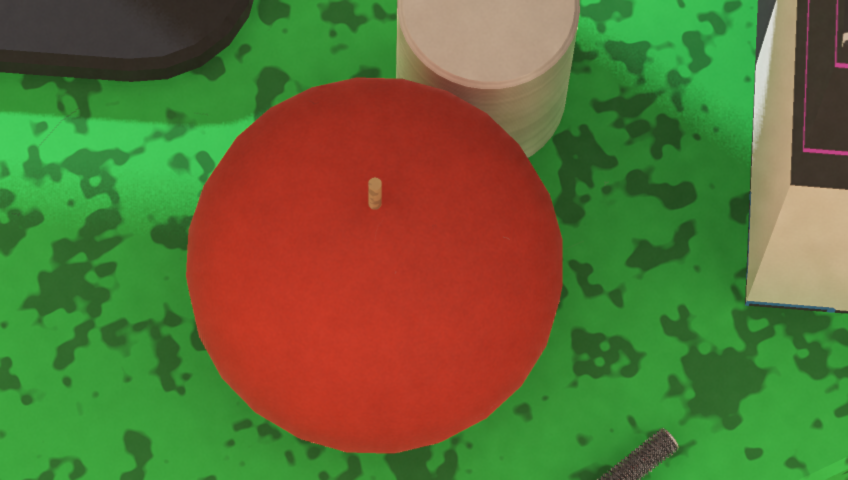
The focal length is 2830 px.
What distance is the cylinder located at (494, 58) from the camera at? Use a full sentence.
In camera coordinates, the cylinder located at (494, 58) has a depth of 575 mm.
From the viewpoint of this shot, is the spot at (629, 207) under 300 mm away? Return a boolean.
False
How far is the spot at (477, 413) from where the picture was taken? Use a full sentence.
From the lens, the spot at (477, 413) is about 558 mm away.
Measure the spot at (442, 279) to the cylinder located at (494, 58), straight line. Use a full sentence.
The distance of the spot at (442, 279) from the cylinder located at (494, 58) is about 59 mm.
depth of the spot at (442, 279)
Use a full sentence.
The range from the camera to the spot at (442, 279) is 537 mm.
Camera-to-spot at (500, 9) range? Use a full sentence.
The distance between the lens and the spot at (500, 9) is 578 mm.
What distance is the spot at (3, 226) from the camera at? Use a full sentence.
The spot at (3, 226) lies at roughly 610 mm from the camera.
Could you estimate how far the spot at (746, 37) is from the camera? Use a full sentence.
The distance between the lens and the spot at (746, 37) is 628 mm.
